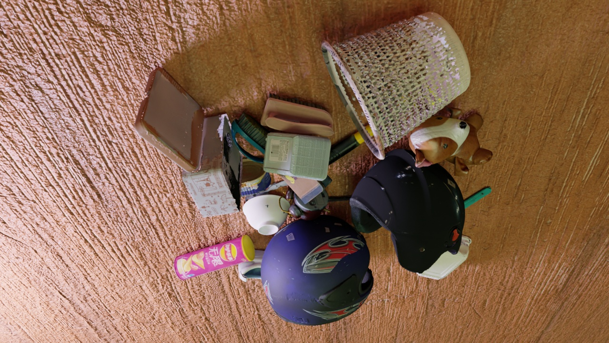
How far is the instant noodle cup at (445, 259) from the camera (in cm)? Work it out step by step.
Edges: (425, 277), (470, 239)
Actual size across the view: about 17.3 cm
Size in the image = sqrt((470 - 425)^2 + (277 - 239)^2) = 59 px
Focal length: about 440 px
Distance from the camera = focal length * actual size / size in the image = 440 * 17.3 / 59 = 129.0 cm
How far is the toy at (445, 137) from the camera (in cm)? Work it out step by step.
Edges: (411, 150), (490, 151)
Actual size across the view: about 16.1 cm
Size in the image = sqrt((490 - 411)^2 + (151 - 150)^2) = 79 px
Distance from the camera = focal length * actual size / size in the image = 440 * 16.1 / 79 = 89.7 cm
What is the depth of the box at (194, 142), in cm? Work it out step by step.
Edges: (146, 83), (240, 204)
Actual size across the view: about 28.8 cm
Size in the image = sqrt((240 - 146)^2 + (204 - 83)^2) = 153 px
Distance from the camera = focal length * actual size / size in the image = 440 * 28.8 / 153 = 82.8 cm
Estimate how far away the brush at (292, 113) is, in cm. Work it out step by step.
Edges: (263, 110), (332, 124)
Actual size across the view: about 14.2 cm
Size in the image = sqrt((332 - 263)^2 + (124 - 110)^2) = 70 px
Distance from the camera = focal length * actual size / size in the image = 440 * 14.2 / 70 = 89.3 cm
